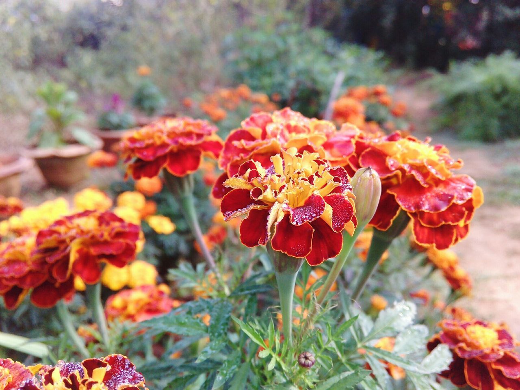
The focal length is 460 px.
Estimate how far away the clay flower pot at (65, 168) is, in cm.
96.6
